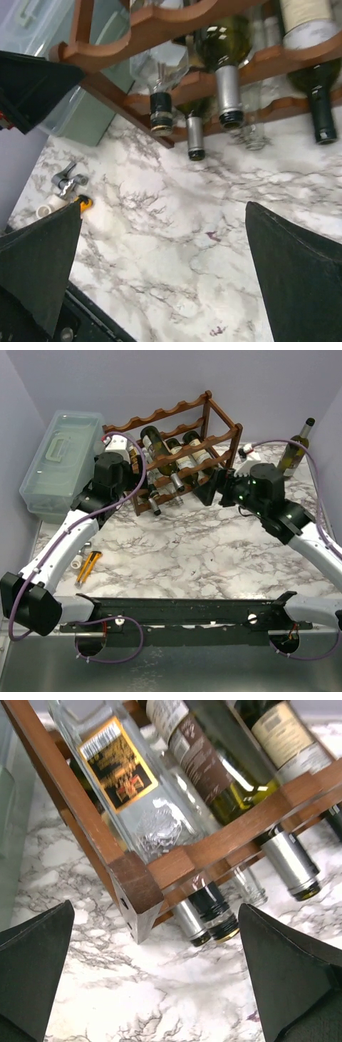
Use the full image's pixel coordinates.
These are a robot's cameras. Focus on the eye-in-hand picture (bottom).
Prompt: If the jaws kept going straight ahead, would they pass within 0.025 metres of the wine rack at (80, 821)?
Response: no

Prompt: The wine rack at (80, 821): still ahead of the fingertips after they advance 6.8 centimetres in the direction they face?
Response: no

